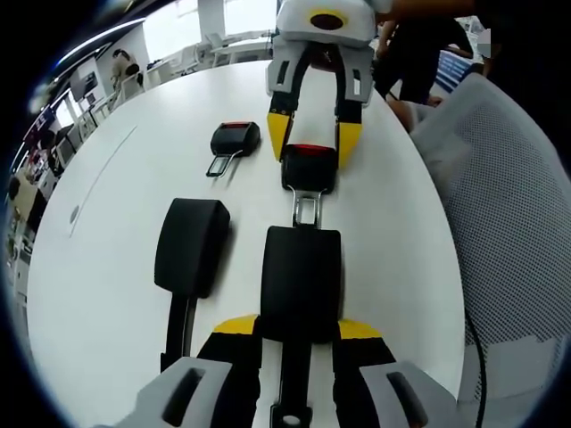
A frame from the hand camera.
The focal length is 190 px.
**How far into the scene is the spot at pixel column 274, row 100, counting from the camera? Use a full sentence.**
The depth of the spot at pixel column 274, row 100 is 0.147 meters.

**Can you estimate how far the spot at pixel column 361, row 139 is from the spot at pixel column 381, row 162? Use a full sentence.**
The straight-line distance between the spot at pixel column 381, row 162 and the spot at pixel column 361, row 139 is 0.046 meters.

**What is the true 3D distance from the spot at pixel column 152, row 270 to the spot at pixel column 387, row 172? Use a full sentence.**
distance from the spot at pixel column 152, row 270 to the spot at pixel column 387, row 172 is roughly 0.268 meters

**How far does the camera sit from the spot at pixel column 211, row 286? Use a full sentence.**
Measured from the camera, the spot at pixel column 211, row 286 is 0.135 meters away.

